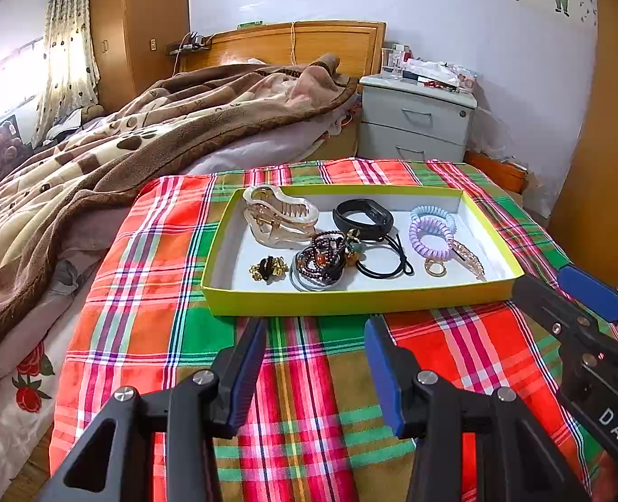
What is the Euclidean distance between the spot at column 307, row 48 and the spot at column 245, row 207, in centimetres? Answer: approximately 129.6 cm
How far does the spot at column 341, row 438 lie from the point of view of this shot, in centimetres? Answer: approximately 14.4 cm
For this image, determine the depth of the spot at column 267, row 55. I need it in centimetres. Answer: approximately 126.7 cm
distance the spot at column 315, row 433 and the spot at column 193, row 40
I need it in centimetres. Answer: approximately 209.6 cm
the spot at column 328, row 379 vs the spot at column 193, row 40, which is further away Answer: the spot at column 193, row 40
What's the z-distance of the spot at column 315, row 433 from the camera, in centimetres? Answer: approximately 14.7 cm
distance the spot at column 267, row 55 and the spot at column 341, row 438
I need it in centimetres. Answer: approximately 167.8 cm
Less than 50 cm from the camera: is that where the spot at column 307, row 48 is? Answer yes or no. Answer: no
